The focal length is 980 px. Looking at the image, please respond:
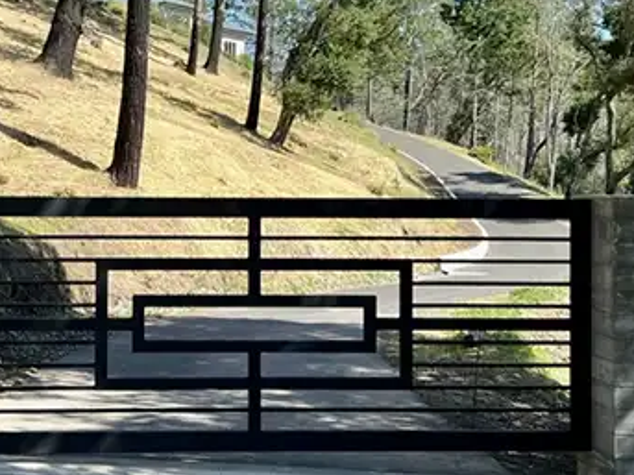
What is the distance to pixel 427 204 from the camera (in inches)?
224

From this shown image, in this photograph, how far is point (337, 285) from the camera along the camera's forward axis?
1851 cm

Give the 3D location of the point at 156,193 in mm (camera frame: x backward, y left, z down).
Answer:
(-18426, 3046, -841)

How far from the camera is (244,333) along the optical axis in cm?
1092

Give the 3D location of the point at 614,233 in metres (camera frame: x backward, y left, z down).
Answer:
(-5.38, -1.59, -0.02)

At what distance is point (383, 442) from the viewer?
5.71 metres

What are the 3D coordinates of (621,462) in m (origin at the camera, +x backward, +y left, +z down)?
(-5.44, -1.63, 1.21)

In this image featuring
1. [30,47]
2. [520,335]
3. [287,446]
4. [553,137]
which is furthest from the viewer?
[553,137]

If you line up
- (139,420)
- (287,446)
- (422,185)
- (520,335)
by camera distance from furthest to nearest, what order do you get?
(422,185)
(520,335)
(139,420)
(287,446)

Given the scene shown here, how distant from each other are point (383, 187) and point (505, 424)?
71.8ft

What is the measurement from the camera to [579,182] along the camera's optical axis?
191ft

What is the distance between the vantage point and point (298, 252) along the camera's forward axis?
62.5 ft

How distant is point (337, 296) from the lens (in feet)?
18.9

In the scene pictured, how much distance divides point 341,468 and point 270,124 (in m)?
25.2

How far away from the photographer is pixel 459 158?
54.9m

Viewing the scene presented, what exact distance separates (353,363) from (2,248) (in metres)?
4.53

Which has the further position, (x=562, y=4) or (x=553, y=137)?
(x=553, y=137)

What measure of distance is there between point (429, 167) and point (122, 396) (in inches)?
1552

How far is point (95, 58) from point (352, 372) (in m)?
20.5

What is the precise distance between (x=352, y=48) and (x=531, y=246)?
26.8 ft

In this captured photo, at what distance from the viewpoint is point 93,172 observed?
17586mm

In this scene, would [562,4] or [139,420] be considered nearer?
[139,420]
